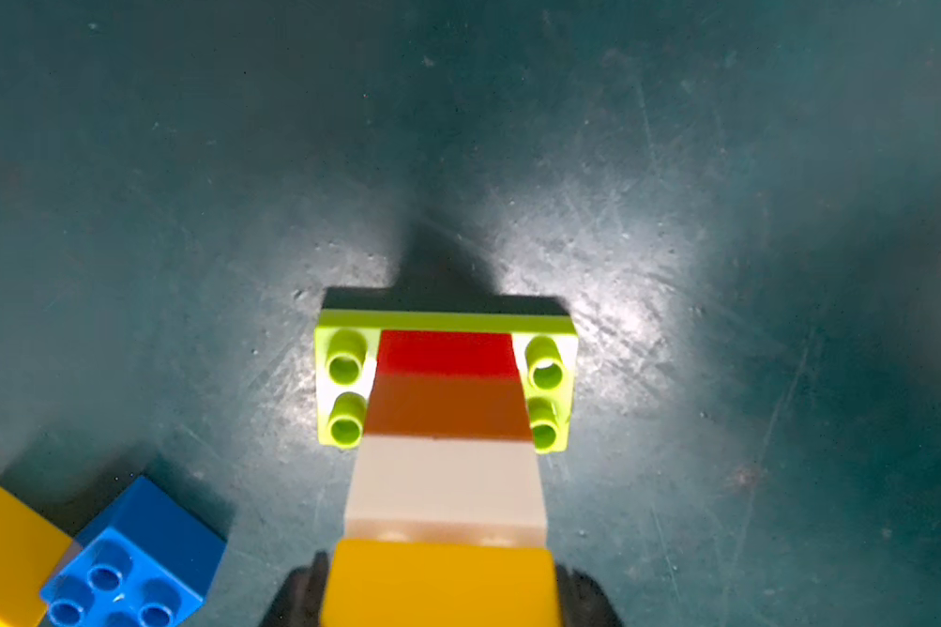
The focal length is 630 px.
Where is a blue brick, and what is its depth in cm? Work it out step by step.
Pixel: (131, 587)
Edges: (80, 535), (184, 619)
Span in the image = √((184 - 80)² + (619 - 535)²) = 134 px
Physical span ≈ 3.3 cm
Distance = focal length × physical span / span in the image = 630 × 3.3 / 134 = 15.5 cm
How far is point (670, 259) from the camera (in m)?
0.151
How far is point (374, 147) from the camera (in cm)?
14.3
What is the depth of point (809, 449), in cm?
16.8
